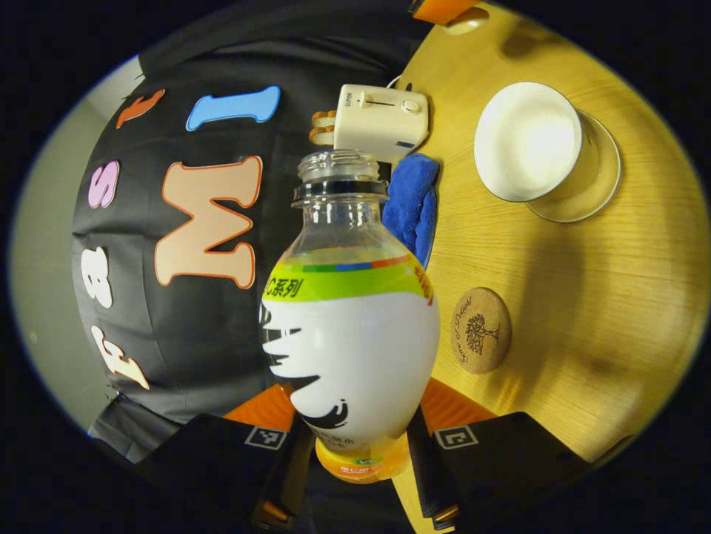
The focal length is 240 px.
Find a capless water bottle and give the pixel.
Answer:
[349,326]

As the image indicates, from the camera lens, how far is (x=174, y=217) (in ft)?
1.630

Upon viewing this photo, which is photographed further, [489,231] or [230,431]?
[489,231]

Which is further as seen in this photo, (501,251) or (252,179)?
(252,179)

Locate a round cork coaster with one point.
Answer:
(481,330)

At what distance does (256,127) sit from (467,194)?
1.984 feet

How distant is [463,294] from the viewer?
0.746 ft

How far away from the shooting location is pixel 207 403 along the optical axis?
21.94 inches

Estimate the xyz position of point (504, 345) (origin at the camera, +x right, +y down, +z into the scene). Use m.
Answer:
(0.120, 0.072, 0.154)

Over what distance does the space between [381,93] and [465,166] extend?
0.206 metres

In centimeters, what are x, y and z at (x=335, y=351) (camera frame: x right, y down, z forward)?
(-0.6, 2.8, 6.6)

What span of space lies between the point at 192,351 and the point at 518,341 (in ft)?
2.491

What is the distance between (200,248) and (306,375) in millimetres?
607

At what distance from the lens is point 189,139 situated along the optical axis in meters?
0.475

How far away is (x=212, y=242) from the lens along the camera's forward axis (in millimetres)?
530

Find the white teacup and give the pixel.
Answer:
[527, 141]

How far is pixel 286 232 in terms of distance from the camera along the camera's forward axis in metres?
0.574

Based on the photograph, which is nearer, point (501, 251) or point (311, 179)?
point (311, 179)

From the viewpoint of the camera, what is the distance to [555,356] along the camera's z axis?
0.339 ft

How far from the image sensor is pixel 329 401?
0.228 ft
